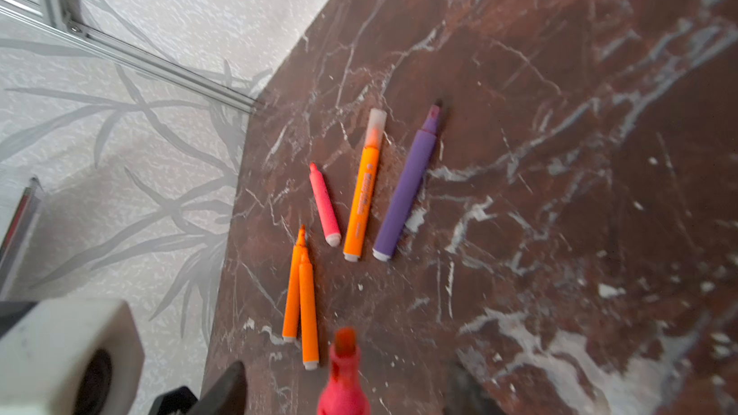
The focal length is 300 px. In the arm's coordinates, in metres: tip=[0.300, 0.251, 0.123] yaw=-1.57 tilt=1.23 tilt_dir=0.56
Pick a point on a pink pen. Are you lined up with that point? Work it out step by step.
Pink pen: pixel (342, 408)
Where the gripper would land if it went straight down: (338, 375)
Gap right in the picture ~ 0.010 m
Gap up in the picture ~ -0.007 m
Picture right, in the arm's axes = (cos(yaw), sin(yaw)) = (cos(-1.57), sin(-1.57)) = (0.001, -1.000)
Picture up, in the arm's axes = (-sin(yaw), cos(yaw)) = (1.000, 0.001)
Move = gap right * picture right + gap up * picture up = 0.010 * (0.001, -1.000) + (-0.007) * (1.000, 0.001) = (-0.007, -0.010) m
Goal = tip + move = (0.300, 0.251) + (-0.007, -0.010) = (0.293, 0.241) m
Length of the move = sqrt((-0.007)**2 + (-0.010)**2) = 0.012 m
Lined up (within 0.02 m)? 0.012 < 0.02, so yes
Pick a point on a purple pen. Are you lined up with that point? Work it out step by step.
Purple pen: pixel (426, 136)
Where the gripper would land if it went straight down: (338, 375)
Gap right in the picture ~ -0.025 m, after correcting for the viewing angle (in raw pixels, the point is right of the landing spot)
Gap up in the picture ~ 0.143 m
Picture right, in the arm's axes = (cos(yaw), sin(yaw)) = (cos(-1.57), sin(-1.57)) = (0.001, -1.000)
Picture up, in the arm's axes = (-sin(yaw), cos(yaw)) = (1.000, 0.001)
Move = gap right * picture right + gap up * picture up = -0.025 * (0.001, -1.000) + 0.143 * (1.000, 0.001) = (0.143, 0.025) m
Goal = tip + move = (0.300, 0.251) + (0.143, 0.025) = (0.443, 0.276) m
Length of the move = sqrt(0.143**2 + 0.025**2) = 0.145 m
Lined up (within 0.02 m)? 0.145 >= 0.02, so no
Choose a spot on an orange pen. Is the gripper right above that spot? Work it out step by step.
Orange pen: pixel (363, 191)
Where the gripper would land if it went straight down: (338, 375)
Gap right in the picture ~ -0.101 m, after correcting for the viewing angle (in raw pixels, the point is right of the landing spot)
Gap up in the picture ~ 0.134 m
Picture right, in the arm's axes = (cos(yaw), sin(yaw)) = (cos(-1.57), sin(-1.57)) = (0.001, -1.000)
Picture up, in the arm's axes = (-sin(yaw), cos(yaw)) = (1.000, 0.001)
Move = gap right * picture right + gap up * picture up = -0.101 * (0.001, -1.000) + 0.134 * (1.000, 0.001) = (0.134, 0.101) m
Goal = tip + move = (0.300, 0.251) + (0.134, 0.101) = (0.434, 0.352) m
Length of the move = sqrt(0.134**2 + 0.101**2) = 0.168 m
Lined up (within 0.02 m)? 0.168 >= 0.02, so no
